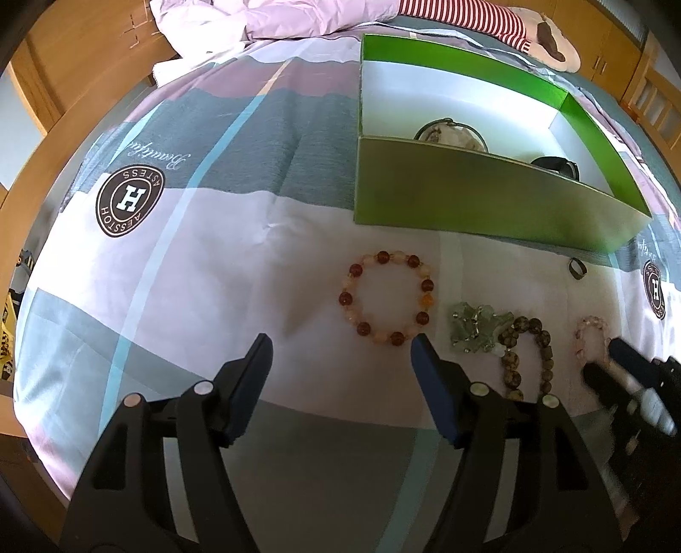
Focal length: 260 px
the spot at pixel 464,75 distance from viewpoint (cm): 21
the spot at pixel 185,265 distance from viewpoint (cm): 16
the spot at pixel 426,486 distance from viewpoint (cm): 10
the spot at pixel 447,81 distance from viewpoint (cm): 22
the spot at pixel 434,385 distance from viewpoint (cm): 8
